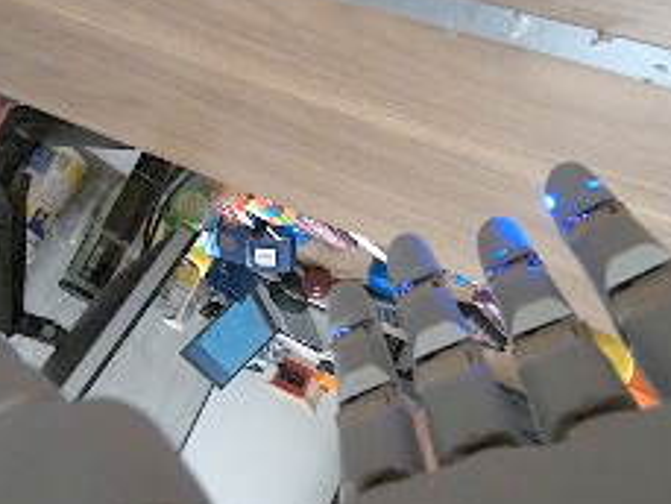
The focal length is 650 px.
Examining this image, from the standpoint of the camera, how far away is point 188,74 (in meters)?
0.369

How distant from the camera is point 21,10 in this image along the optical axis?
0.386 m

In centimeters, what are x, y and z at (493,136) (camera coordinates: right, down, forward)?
(7.1, -4.7, 29.9)

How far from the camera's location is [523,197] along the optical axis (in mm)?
330

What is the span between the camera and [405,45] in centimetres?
27.2

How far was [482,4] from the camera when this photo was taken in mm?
236

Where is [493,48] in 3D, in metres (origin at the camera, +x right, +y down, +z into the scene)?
(0.060, -0.071, 0.253)

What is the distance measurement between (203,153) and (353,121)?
152 mm

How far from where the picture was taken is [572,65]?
244mm

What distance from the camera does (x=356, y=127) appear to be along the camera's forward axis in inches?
13.39

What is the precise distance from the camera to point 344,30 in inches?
11.06

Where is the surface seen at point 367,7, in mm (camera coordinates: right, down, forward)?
(12, -88, 262)

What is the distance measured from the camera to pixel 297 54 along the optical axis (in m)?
0.309
